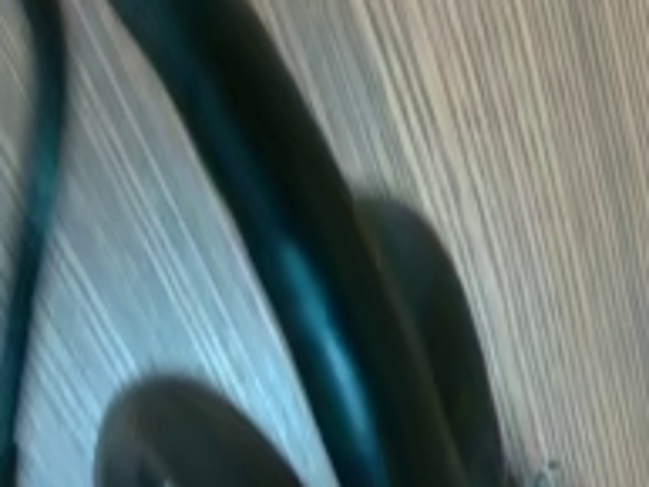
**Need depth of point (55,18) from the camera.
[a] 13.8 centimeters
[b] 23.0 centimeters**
b

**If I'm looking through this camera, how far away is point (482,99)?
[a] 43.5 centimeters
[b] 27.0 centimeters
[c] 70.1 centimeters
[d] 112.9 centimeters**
b

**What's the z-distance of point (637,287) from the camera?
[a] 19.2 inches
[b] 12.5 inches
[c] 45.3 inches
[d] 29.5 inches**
b

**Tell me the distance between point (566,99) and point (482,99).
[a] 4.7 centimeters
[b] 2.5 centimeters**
b

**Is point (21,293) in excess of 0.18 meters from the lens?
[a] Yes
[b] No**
a

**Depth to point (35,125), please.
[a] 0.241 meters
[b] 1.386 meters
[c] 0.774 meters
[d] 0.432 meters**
a

